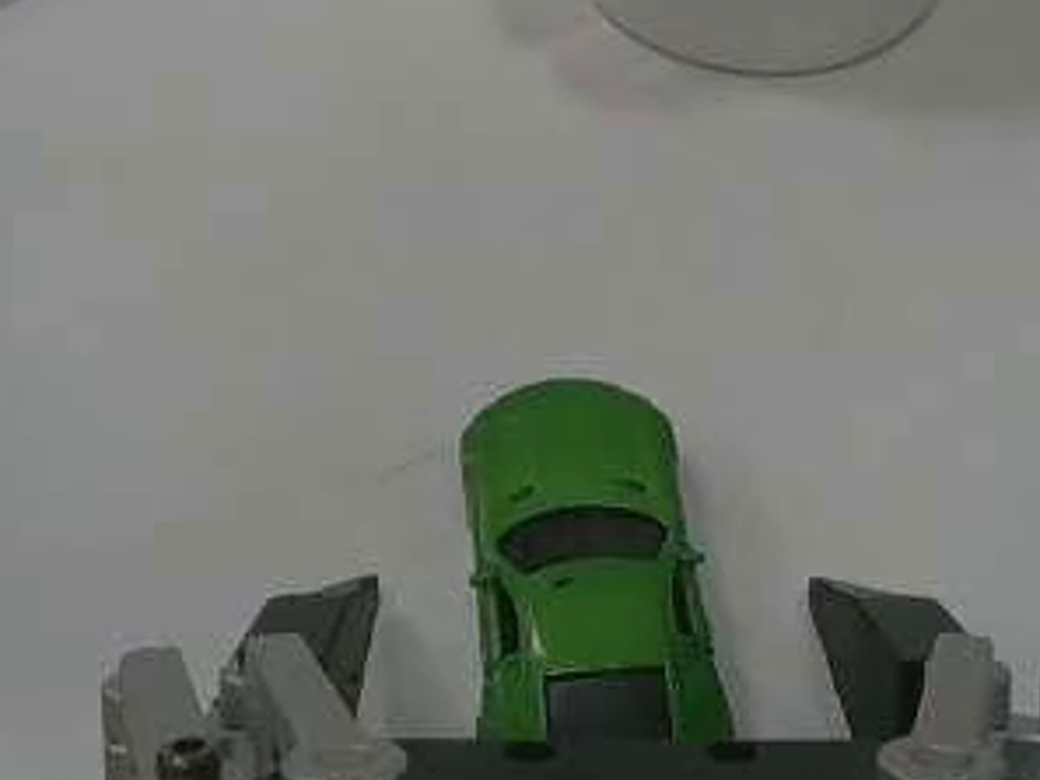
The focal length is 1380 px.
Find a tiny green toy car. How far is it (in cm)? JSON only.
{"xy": [590, 596], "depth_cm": 21.0}
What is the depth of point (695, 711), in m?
0.20
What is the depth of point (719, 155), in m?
0.30
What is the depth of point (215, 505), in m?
0.25
